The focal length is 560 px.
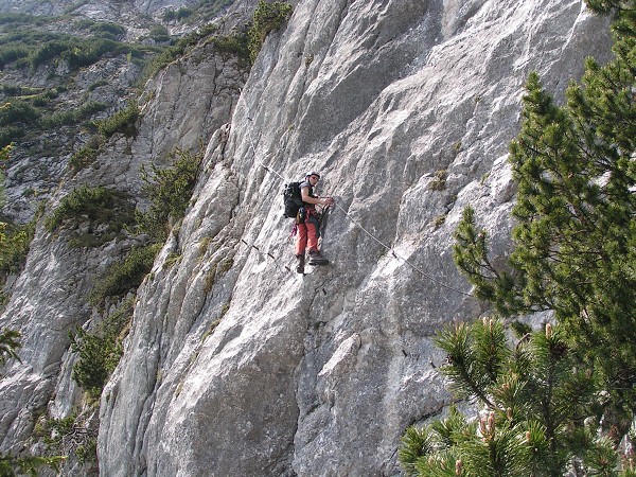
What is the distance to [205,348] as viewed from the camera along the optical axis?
11773 mm

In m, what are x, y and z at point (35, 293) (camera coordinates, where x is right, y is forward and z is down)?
(-12.94, 25.47, 2.50)

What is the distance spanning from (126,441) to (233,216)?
654 cm

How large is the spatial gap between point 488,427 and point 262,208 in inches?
434

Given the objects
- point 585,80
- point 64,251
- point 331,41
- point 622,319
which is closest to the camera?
point 622,319

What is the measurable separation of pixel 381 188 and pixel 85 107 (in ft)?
147

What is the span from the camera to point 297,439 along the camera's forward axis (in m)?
9.20

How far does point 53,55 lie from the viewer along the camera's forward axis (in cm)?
6256

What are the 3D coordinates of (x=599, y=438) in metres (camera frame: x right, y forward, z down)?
(2.14, 4.23, 1.52)

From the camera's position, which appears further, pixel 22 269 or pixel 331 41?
pixel 22 269

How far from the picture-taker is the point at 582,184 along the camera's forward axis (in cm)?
534

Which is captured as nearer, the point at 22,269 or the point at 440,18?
the point at 440,18

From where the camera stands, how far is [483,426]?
337 centimetres

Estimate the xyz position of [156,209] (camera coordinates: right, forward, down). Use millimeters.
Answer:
(-6941, 23875, -1252)

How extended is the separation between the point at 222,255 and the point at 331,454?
7089 millimetres

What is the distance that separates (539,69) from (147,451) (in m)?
11.3

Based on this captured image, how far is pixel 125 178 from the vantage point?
1184 inches

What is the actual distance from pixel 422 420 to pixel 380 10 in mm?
9629

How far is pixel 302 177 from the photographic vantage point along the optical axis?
12.3 metres

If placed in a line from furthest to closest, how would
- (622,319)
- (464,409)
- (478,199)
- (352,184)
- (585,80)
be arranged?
(352,184) → (478,199) → (464,409) → (585,80) → (622,319)

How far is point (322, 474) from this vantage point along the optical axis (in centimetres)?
838

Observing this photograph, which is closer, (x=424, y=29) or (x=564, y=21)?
(x=564, y=21)

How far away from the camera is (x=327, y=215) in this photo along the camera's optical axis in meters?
10.8
